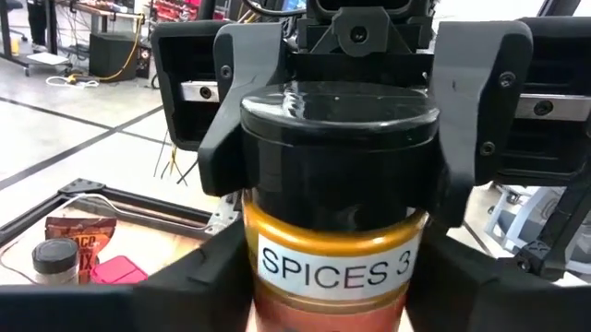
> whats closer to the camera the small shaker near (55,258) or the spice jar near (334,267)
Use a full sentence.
From the camera's viewpoint, the closer of the small shaker near (55,258) and the spice jar near (334,267) is the spice jar.
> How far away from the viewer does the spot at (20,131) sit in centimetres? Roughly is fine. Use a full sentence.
In camera coordinates, the spot at (20,131) has a depth of 244 centimeters.
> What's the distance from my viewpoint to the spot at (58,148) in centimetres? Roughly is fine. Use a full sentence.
Looking through the camera, the spot at (58,148) is about 237 centimeters away.
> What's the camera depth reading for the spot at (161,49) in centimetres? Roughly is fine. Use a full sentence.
The distance from the camera to the spot at (161,49) is 13 centimeters.
